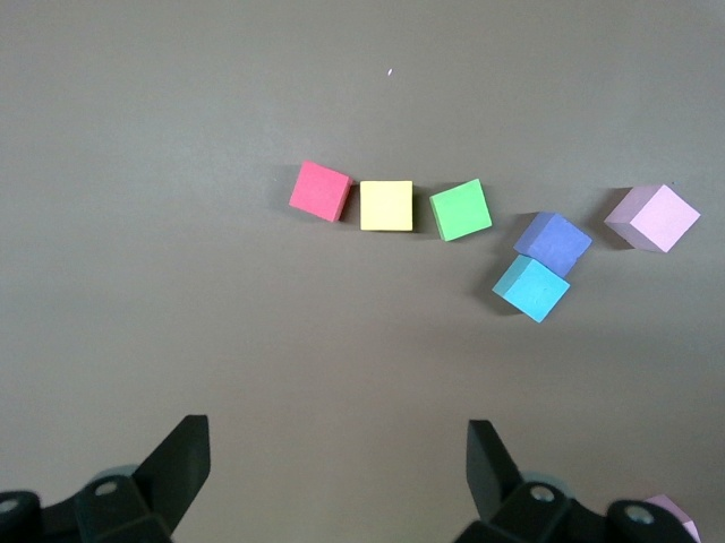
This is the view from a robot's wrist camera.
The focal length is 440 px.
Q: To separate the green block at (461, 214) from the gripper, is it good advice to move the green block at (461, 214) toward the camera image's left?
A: no
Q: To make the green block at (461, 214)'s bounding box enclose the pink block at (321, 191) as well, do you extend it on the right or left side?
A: left
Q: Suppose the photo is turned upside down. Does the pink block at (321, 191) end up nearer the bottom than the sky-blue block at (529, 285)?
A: yes
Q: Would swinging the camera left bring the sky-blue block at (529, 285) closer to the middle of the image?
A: no
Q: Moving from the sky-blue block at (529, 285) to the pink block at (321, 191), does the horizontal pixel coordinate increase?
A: no
